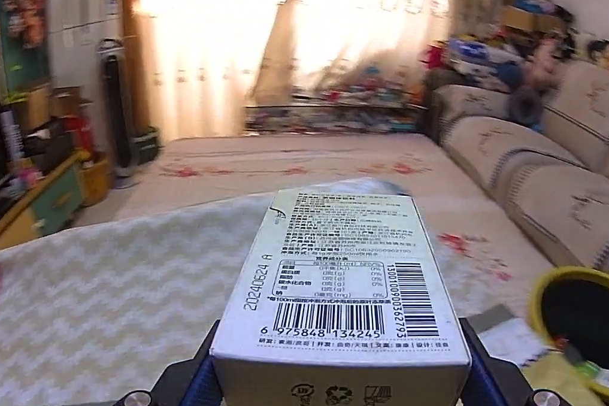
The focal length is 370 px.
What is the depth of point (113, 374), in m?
0.244
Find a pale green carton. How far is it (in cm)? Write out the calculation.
Position in the image: (340, 285)
Edge pixels: (229, 300), (455, 313)
Size in the image = √((455 − 229)² + (313 − 300)²) = 226 px
Real size ≈ 6.9 cm
Distance = focal length × real size ÷ size in the image = 370 × 6.9 ÷ 226 = 11.3 cm
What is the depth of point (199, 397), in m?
0.080
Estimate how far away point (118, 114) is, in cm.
196.2
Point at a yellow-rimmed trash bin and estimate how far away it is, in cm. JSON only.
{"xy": [600, 327], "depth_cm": 44.9}
